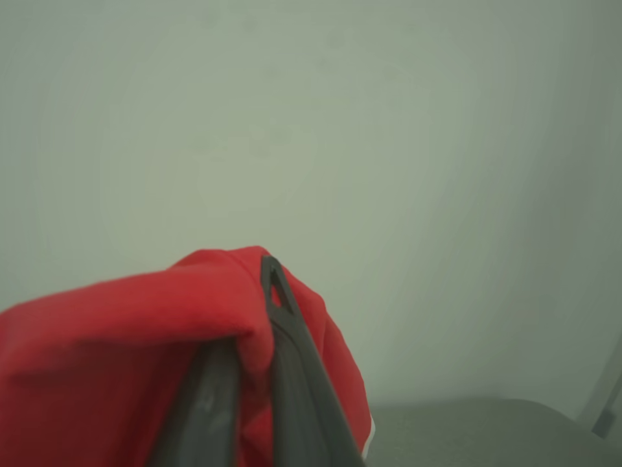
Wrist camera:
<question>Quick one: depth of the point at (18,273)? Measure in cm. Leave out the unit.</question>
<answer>37.3</answer>
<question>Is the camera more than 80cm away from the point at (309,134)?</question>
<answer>Nope</answer>
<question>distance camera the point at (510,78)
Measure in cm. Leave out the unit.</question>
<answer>53.7</answer>
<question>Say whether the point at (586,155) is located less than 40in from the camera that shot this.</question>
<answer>Yep</answer>
